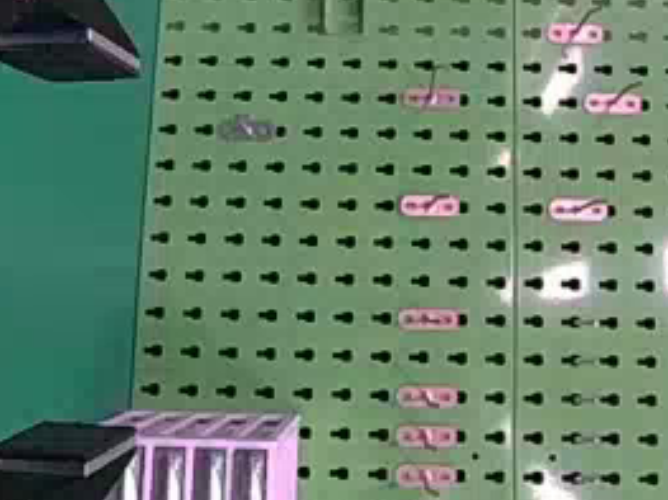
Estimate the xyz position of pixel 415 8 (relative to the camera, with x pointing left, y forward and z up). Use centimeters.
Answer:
(-11.5, 75.8, 33.8)

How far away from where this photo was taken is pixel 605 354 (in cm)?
68.3

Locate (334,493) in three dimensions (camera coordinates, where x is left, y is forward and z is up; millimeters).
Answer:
(-2, 700, -311)

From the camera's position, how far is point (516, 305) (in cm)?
70.2

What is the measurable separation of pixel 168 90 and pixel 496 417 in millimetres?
623

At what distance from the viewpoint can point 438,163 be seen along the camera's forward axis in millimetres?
732

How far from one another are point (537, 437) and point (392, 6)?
623mm

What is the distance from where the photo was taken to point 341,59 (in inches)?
29.91

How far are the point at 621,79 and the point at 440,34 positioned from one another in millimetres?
258

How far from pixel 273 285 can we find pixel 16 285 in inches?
11.81

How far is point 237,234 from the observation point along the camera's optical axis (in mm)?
768

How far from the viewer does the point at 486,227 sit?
71.6 cm

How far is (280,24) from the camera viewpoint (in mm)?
773

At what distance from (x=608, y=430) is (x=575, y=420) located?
0.145ft

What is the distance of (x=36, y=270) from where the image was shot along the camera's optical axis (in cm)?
53.8

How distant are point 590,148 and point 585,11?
0.199 meters

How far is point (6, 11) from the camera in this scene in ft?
0.365

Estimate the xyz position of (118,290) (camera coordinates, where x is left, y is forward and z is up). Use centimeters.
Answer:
(26.1, 69.6, -5.0)

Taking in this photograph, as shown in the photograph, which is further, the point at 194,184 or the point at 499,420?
the point at 194,184

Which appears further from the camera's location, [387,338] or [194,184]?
[194,184]
